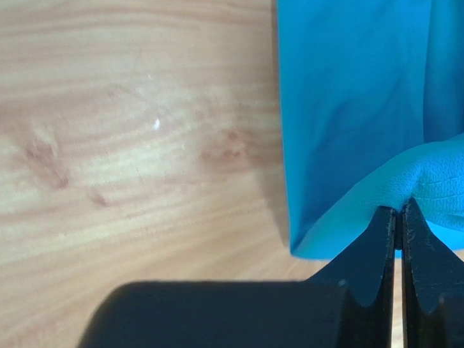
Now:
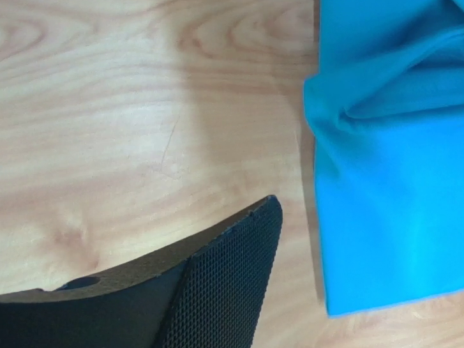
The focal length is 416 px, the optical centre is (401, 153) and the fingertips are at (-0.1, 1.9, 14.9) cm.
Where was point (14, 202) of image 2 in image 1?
out of view
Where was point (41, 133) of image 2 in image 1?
[16, 47]
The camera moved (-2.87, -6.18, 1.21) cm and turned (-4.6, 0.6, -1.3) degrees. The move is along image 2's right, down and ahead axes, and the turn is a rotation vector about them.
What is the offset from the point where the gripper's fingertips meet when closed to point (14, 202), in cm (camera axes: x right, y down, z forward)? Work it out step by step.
In image 1: out of view, so can't triangulate
Depth: about 18.2 cm
Right of the camera: about -17.2 cm
Down from the camera: about 2.2 cm
From the fingertips = (right, down, depth) - fingertips = (-17.2, 2.2, 18.2) - (-0.1, 1.9, 14.9) = (-17.1, 0.3, 3.3) cm
Would the fingertips close on that exact spot? no
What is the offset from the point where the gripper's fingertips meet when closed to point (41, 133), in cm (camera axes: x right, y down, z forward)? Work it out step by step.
In image 1: (16, 47)
Lens distortion: small
With the camera's turn undone = (16, 47) rotated by (4.6, -0.6, 1.3) degrees = (1, 0)
Shift in y = 0 - 133 = -133 px
Pixels from centre = 0 - 153 = -153 px
Depth = (focal length * move down - pixels from centre * move ahead) / shift = (416 * (-6.18) - (-153) * 1.21) / (-133) = (-2570.88 - (-185.13)) / (-133) = -2385.75 / (-133) = 17.9 cm
Right of the camera: about -15.7 cm
Down from the camera: about -0.9 cm
From the fingertips = (right, down, depth) - fingertips = (-15.7, -0.9, 17.9) - (-0.1, 1.9, 14.9) = (-15.6, -2.8, 3.0) cm
Would the fingertips close on that exact spot? no
